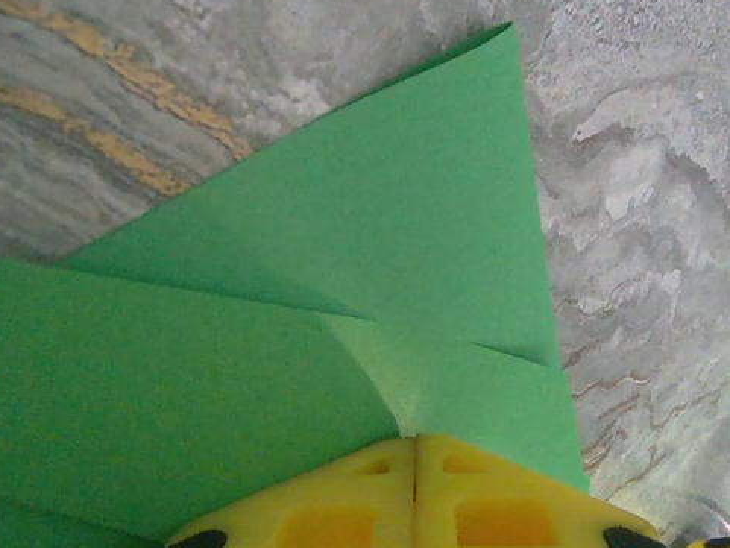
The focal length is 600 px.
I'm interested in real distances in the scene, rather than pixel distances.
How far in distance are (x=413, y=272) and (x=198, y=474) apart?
0.036 m

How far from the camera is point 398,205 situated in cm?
7.5

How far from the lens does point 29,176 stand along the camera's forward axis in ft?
0.165

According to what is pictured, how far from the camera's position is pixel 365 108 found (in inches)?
2.68

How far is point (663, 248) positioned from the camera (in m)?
0.139

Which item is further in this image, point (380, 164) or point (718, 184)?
point (718, 184)

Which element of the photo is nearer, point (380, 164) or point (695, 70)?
point (380, 164)

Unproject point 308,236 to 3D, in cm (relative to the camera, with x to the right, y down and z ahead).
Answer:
(-0.6, -0.4, 6.8)

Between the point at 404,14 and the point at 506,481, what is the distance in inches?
2.29

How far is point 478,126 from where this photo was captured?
0.080 meters

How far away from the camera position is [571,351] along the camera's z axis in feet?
0.401

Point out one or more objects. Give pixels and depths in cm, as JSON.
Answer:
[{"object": "paper", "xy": [365, 229], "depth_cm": 7.3}]

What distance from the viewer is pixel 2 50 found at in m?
0.046

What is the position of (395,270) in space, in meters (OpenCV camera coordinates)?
(0.004, 0.000, 0.078)

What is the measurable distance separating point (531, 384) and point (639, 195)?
0.049 meters

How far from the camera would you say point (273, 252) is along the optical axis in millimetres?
66

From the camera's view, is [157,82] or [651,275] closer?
[157,82]
